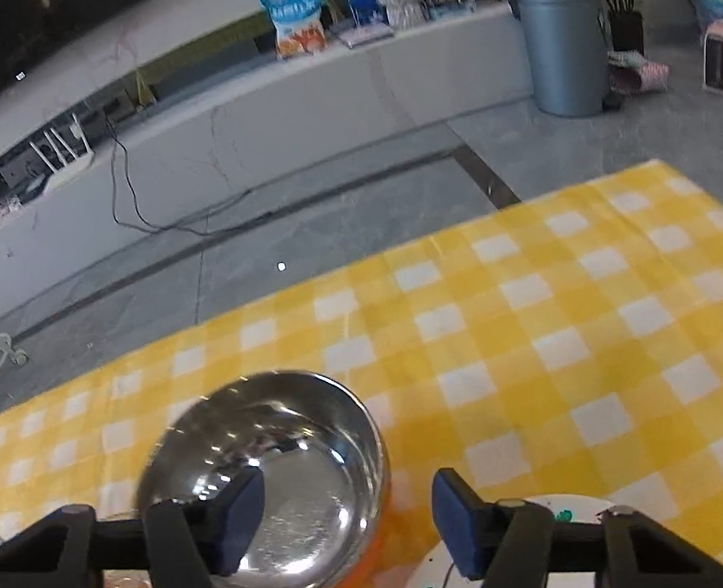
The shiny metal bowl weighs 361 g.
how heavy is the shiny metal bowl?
361 g
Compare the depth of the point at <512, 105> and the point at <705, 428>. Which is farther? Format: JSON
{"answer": "point at <512, 105>"}
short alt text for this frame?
Gripper above a table with a checked cloth
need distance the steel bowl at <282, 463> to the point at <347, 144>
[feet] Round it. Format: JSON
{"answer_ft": 5}
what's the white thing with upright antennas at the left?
A Wi-Fi router
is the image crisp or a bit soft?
A bit soft
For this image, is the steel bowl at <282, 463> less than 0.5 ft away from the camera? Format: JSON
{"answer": false}
